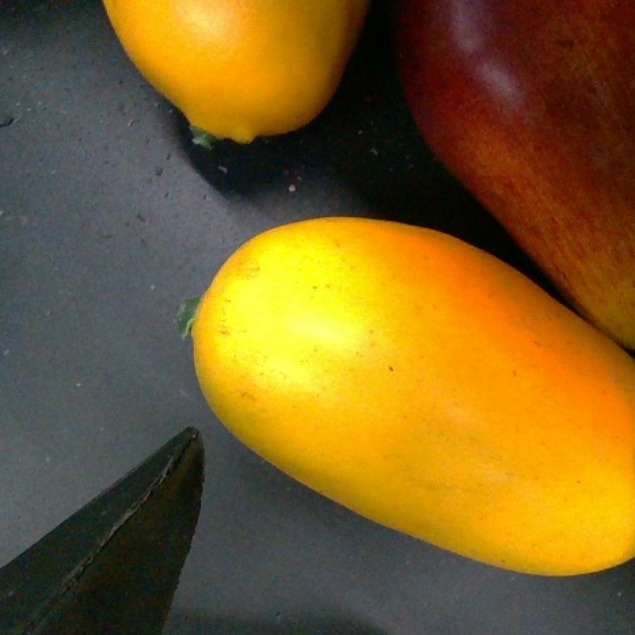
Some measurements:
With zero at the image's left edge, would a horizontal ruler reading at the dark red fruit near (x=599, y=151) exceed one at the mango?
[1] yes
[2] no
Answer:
[1] yes
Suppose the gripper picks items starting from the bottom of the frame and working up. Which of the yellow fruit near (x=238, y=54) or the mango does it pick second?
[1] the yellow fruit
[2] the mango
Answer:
[1] the yellow fruit
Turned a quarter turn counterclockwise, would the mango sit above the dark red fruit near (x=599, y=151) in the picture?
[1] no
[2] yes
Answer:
[1] no
